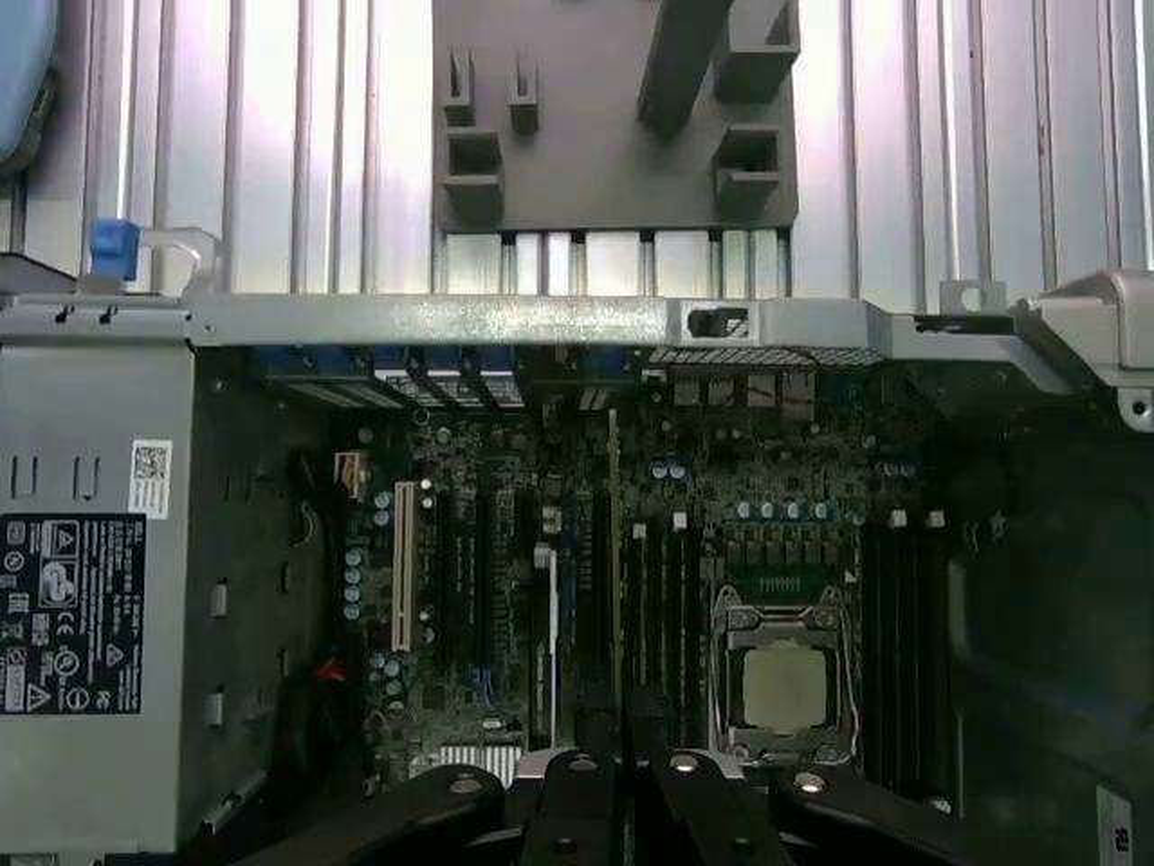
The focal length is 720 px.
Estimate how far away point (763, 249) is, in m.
0.41
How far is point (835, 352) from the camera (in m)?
0.24
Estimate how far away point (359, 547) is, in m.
0.37
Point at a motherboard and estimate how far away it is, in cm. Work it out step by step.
Location: (574, 549)
Endpoints: (343, 589), (860, 564)
Apparent size = √((860 - 343)² + (589 - 564)²) = 518 px
True size ≈ 27.3 cm
Distance = focal length × true size / apparent size = 720 × 27.3 / 518 = 37.9 cm
